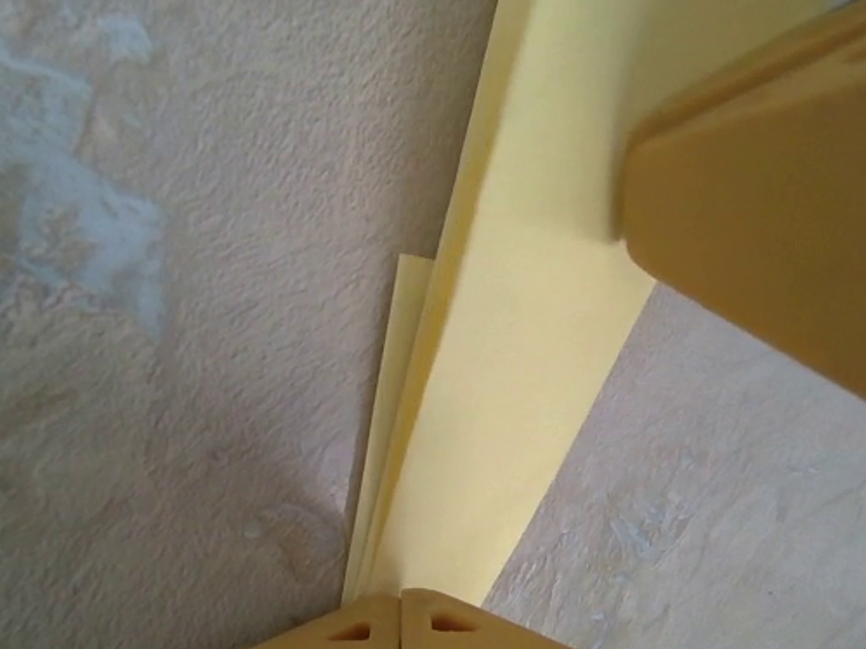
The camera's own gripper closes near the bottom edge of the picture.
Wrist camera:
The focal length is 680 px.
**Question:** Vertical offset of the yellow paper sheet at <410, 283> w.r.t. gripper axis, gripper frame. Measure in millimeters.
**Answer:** 45 up

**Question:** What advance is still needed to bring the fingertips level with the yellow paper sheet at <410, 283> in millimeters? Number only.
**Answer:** 13

